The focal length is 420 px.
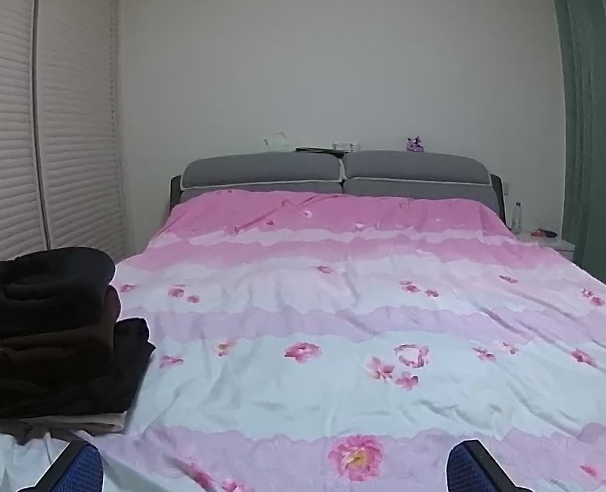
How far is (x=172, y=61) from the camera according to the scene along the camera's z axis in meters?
2.46

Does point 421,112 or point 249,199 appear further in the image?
point 421,112

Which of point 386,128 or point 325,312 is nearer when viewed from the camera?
point 325,312

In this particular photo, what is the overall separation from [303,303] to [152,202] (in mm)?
2015

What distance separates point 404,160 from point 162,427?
7.006 ft

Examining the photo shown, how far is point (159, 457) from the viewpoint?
1.553 ft

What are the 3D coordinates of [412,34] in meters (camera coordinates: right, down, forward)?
(0.709, -1.388, 2.388)

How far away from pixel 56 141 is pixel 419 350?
6.343 feet

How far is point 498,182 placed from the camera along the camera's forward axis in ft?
7.79

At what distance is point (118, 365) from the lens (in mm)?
585

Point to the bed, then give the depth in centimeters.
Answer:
(346, 406), 60.9 centimeters

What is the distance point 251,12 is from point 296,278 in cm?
210.9

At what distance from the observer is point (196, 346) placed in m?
0.79

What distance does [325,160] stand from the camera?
2.37 meters

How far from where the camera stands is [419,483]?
45.9 centimetres

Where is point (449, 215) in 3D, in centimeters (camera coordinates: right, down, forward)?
(66.3, -15.8, 182.4)

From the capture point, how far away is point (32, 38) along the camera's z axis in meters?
1.49

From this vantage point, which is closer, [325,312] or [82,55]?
[325,312]
